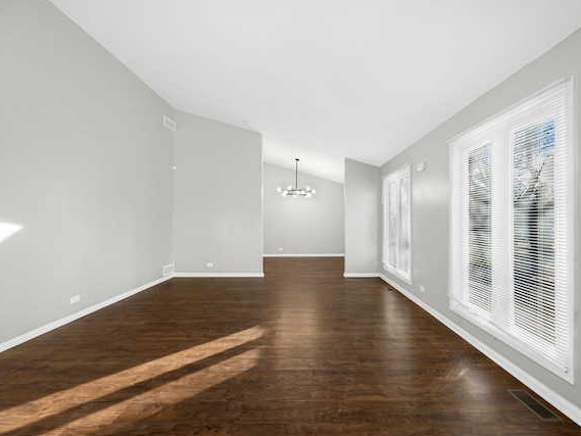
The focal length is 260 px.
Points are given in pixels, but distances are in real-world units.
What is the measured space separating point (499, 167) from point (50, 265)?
501 cm

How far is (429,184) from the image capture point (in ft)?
12.2

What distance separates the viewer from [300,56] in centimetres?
291

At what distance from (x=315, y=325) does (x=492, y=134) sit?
2861 mm

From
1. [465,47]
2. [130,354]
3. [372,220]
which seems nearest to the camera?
[465,47]

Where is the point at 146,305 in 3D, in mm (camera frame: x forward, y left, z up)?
(4103, 2222, -1361)

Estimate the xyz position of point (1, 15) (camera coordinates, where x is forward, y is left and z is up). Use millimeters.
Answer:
(2656, 2839, 1993)

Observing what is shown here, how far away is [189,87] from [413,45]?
4045 millimetres

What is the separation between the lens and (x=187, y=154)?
6318mm

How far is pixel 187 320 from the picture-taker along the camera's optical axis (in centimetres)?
351

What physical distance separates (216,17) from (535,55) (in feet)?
9.60

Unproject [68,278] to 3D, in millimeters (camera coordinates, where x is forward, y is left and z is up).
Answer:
(3429, 2833, -772)

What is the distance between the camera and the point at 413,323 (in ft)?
10.8

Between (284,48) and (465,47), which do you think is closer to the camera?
(465,47)

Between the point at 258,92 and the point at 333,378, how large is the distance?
13.3ft

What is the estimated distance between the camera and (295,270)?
7.13m

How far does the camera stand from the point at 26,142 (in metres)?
2.89

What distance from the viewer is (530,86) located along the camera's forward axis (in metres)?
1.98

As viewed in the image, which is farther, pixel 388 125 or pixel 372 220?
pixel 372 220

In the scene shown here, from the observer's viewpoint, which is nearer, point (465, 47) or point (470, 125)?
point (465, 47)

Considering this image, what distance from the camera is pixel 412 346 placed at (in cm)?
266

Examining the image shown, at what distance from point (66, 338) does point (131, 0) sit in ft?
12.4

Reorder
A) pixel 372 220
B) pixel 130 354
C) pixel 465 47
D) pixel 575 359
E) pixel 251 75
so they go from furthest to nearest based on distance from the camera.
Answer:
pixel 372 220 > pixel 251 75 > pixel 130 354 > pixel 465 47 > pixel 575 359
